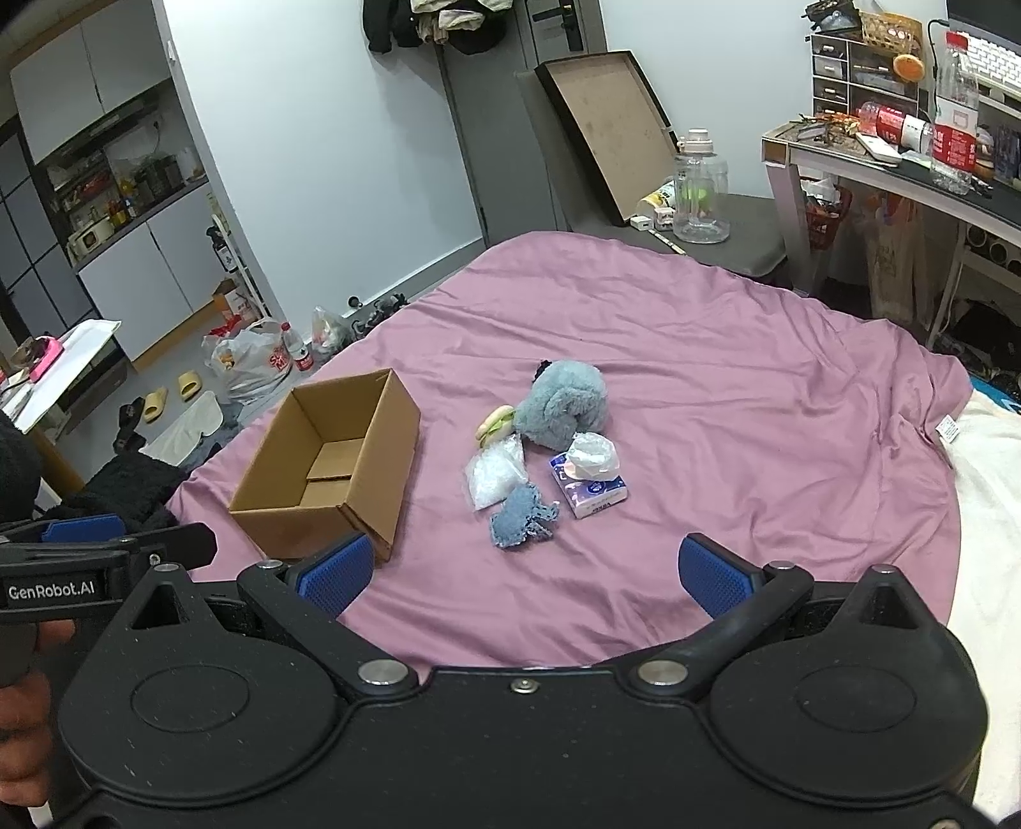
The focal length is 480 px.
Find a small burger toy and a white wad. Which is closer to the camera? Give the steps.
Small burger toy: pixel (496, 423), depth ~ 48.9 cm
White wad: pixel (594, 454), depth ~ 39.7 cm
Depths: 39.7 < 48.9
Answer: white wad
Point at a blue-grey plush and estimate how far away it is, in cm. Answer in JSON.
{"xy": [565, 409], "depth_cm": 45.5}
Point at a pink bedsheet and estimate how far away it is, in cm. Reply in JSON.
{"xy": [702, 358], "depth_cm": 55.4}
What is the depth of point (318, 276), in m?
1.517
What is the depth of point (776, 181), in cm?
58.3
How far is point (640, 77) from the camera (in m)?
0.968
